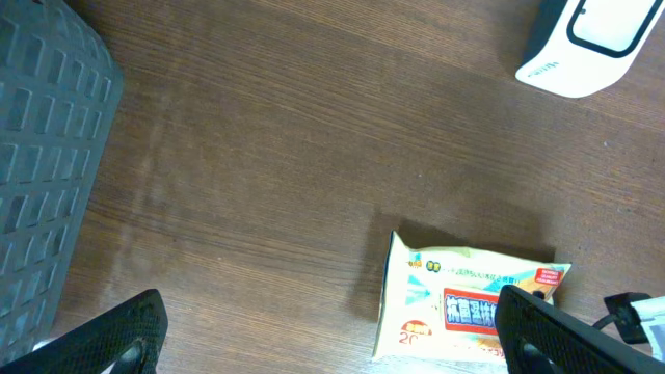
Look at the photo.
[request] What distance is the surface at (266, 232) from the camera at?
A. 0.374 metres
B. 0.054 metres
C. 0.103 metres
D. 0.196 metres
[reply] A
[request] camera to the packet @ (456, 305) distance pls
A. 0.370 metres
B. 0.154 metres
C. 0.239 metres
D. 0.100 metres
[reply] A
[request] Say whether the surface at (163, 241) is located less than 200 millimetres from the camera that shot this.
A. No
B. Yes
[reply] A
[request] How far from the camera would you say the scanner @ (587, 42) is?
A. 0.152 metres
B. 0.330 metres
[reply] B
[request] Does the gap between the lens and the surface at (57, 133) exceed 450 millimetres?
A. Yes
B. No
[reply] B
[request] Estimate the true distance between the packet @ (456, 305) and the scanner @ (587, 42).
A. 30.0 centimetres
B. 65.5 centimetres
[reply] A
